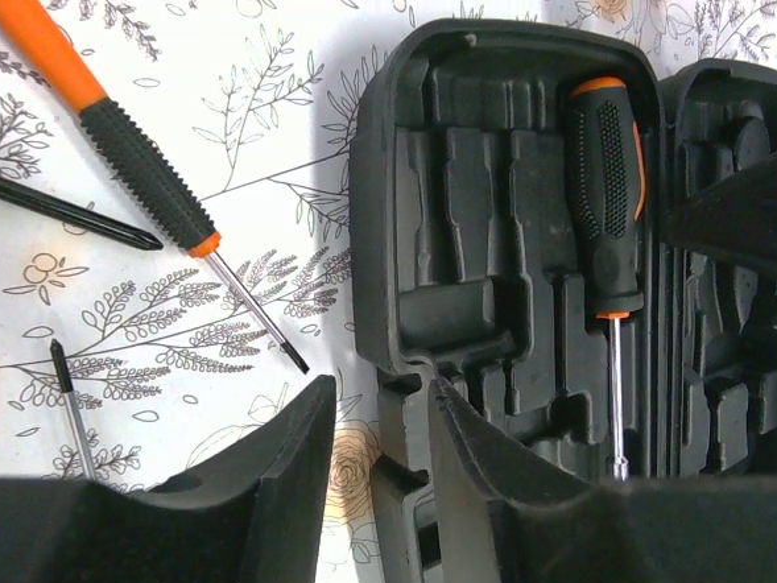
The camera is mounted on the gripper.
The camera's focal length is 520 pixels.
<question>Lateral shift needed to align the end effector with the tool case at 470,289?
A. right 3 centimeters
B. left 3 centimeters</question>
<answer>A</answer>
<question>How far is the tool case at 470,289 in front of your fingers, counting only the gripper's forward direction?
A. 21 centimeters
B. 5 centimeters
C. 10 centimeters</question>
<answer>B</answer>
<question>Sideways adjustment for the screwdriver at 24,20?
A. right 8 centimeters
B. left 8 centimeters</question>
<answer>B</answer>
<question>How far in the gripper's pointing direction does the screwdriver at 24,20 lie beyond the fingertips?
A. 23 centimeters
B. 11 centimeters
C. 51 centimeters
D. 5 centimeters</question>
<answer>D</answer>
